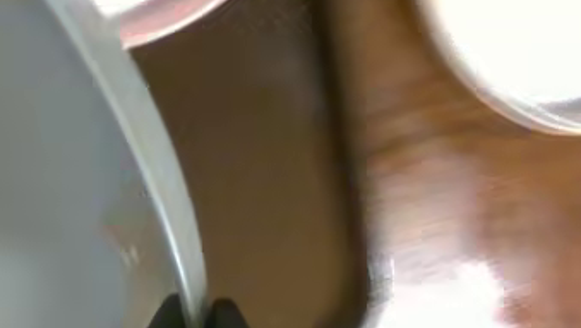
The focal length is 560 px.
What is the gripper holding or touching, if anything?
The rim of a pale, curved object, it appears.
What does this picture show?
A blurry close-up of a large pale, curved-rim object at the left, over a dark brown surface with a dark edge beside a shiny reddish-brown surface, with parts of other pale round-edged items at the top.
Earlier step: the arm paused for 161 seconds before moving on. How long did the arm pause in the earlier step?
161 seconds
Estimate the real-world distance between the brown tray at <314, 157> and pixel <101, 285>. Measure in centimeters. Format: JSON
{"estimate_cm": 16}
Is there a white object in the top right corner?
Yes, there is.
